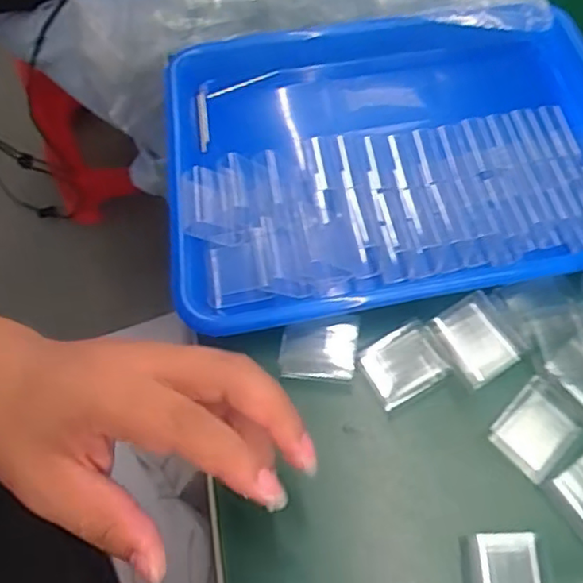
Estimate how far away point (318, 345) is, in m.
0.357
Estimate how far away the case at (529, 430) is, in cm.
34.5
